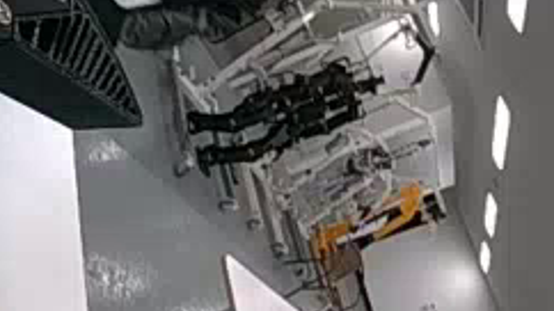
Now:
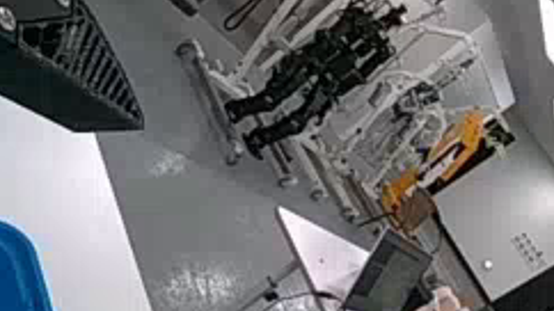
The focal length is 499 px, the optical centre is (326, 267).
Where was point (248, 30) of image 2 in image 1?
[229, 49]
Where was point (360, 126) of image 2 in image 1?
[310, 168]
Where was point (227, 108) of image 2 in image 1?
[189, 118]
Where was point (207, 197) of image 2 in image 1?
[145, 204]
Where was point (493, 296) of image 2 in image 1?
out of view
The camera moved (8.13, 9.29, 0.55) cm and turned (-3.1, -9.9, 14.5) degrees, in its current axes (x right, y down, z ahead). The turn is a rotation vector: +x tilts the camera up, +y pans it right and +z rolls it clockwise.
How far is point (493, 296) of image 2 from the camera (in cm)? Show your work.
In image 1: out of view, so can't triangulate
Depth ≈ 774.3 cm
